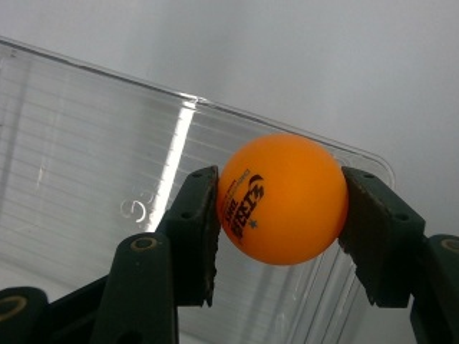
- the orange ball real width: 0.035 metres
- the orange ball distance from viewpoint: 0.074 metres
